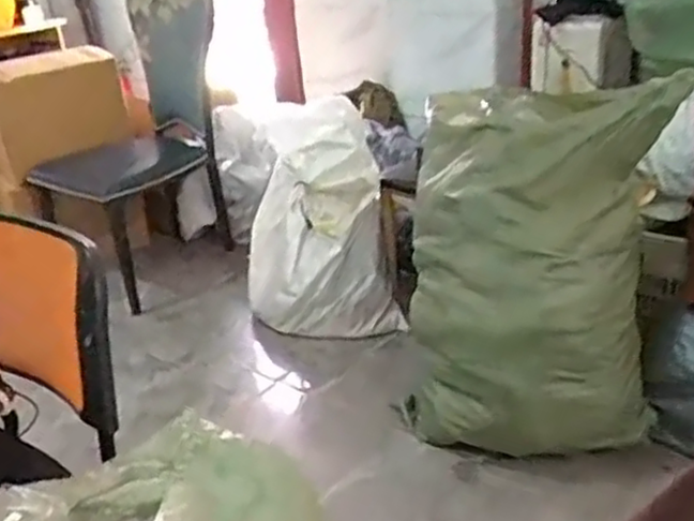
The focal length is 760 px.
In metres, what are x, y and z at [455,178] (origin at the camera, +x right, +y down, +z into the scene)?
(0.243, -0.183, 1.697)

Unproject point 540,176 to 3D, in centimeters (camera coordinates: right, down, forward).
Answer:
(41.0, -17.8, 161.0)

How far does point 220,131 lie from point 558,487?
186.4cm

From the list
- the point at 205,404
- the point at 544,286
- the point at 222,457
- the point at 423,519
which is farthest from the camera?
the point at 205,404

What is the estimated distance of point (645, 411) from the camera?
62.30 inches

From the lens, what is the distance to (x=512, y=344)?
1.563 metres

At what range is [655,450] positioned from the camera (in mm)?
1583

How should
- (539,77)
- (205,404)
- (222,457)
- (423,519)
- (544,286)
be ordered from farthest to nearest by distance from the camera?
(539,77), (205,404), (423,519), (544,286), (222,457)

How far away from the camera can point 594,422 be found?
1.622 metres

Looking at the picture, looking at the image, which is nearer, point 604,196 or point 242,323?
point 604,196

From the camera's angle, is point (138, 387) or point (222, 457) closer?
point (222, 457)

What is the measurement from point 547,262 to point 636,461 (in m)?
0.464

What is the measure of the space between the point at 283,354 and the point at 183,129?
3.176 ft

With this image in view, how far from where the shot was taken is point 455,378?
169.4 cm

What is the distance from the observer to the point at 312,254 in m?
2.263

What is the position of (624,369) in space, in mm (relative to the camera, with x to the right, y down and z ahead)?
(573, 224, 1568)

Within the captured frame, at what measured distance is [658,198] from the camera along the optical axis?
1.782 meters

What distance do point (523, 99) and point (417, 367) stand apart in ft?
2.269

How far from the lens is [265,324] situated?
2.441m

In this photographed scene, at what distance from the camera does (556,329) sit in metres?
1.524

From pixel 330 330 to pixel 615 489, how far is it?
0.928m

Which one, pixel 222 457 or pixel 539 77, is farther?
pixel 539 77

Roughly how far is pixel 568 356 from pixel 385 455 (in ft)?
2.102
